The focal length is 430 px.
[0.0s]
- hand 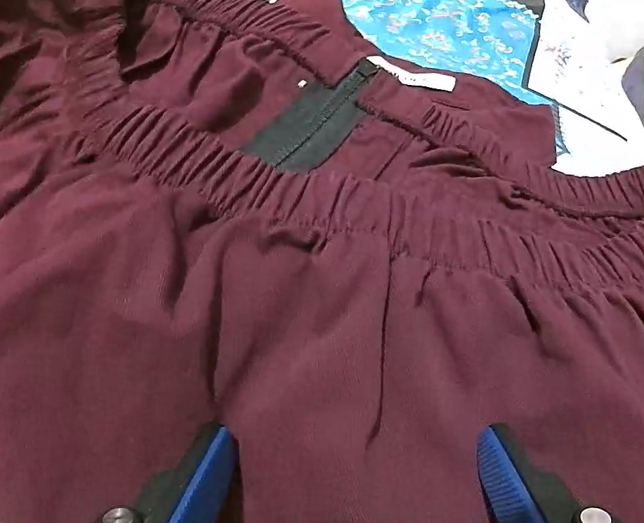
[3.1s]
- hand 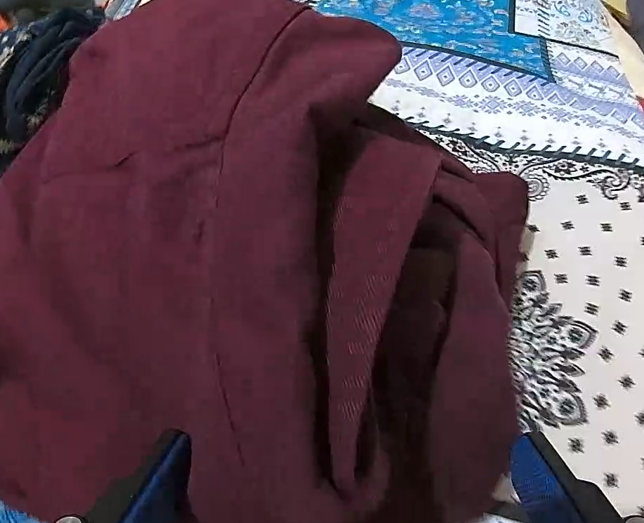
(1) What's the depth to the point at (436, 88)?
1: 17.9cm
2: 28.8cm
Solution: 2
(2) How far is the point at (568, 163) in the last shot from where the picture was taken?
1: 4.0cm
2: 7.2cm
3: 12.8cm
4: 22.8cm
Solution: 4
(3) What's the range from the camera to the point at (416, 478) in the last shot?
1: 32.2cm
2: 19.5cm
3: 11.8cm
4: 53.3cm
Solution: 3
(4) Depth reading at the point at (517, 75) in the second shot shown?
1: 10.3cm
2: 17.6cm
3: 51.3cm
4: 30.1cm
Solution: 4
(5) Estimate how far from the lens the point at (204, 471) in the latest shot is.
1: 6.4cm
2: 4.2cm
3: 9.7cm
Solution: 3
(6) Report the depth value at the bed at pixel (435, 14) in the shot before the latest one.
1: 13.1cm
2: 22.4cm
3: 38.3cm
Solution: 3
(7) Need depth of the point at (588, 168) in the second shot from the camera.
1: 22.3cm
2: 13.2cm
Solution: 1
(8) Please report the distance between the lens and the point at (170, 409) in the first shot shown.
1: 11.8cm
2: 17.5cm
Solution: 1
